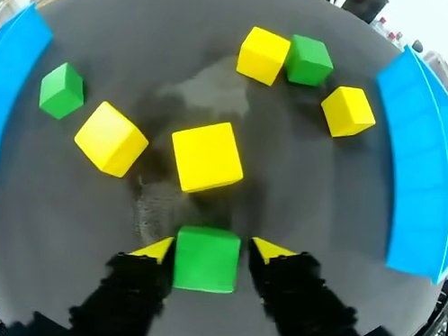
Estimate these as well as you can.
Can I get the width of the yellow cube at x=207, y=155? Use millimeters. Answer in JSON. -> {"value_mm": 29}
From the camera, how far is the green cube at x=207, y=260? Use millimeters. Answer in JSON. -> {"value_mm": 86}
